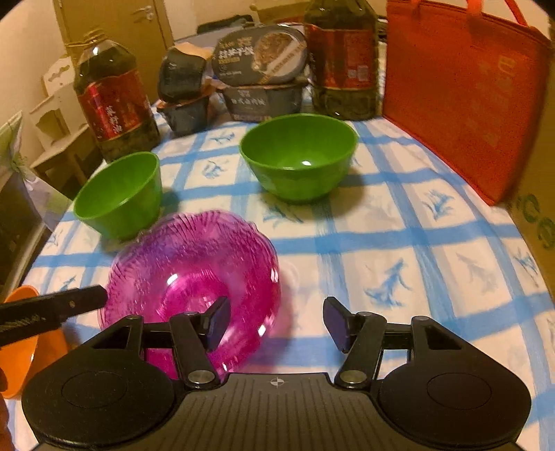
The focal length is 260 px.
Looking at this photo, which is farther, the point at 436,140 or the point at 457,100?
the point at 436,140

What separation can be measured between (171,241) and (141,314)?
89 mm

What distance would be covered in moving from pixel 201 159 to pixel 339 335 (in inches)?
16.80

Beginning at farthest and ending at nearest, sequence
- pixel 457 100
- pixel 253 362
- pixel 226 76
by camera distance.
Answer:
pixel 226 76
pixel 457 100
pixel 253 362

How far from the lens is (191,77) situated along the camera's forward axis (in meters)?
0.429

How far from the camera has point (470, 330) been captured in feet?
0.630

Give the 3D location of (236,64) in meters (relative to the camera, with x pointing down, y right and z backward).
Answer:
(-0.360, -0.084, -0.441)

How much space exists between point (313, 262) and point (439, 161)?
0.301m

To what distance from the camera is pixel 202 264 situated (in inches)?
10.98

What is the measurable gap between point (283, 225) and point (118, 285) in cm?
20.4

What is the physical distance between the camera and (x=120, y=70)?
0.369 meters

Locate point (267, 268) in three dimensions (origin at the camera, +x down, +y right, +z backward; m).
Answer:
(0.026, -0.009, -0.225)

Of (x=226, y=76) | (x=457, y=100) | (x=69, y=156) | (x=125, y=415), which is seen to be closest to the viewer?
(x=125, y=415)

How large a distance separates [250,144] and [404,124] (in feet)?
1.074

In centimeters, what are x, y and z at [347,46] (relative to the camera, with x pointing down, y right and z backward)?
(-35.9, 13.1, -37.1)

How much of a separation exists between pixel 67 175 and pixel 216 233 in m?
1.775

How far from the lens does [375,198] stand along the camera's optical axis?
0.324m

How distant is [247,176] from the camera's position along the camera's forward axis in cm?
39.0

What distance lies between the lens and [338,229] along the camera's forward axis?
0.298 m

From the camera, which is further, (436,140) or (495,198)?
(436,140)

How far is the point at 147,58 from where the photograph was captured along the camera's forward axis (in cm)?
129.9

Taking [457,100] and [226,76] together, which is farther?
[226,76]

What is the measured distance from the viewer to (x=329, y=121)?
1.095ft
